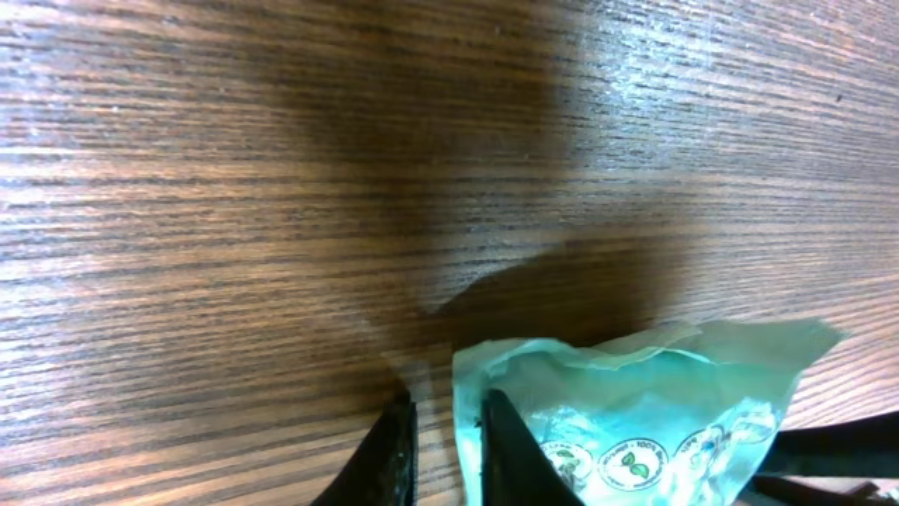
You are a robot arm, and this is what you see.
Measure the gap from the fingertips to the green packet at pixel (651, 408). about 4.2 centimeters
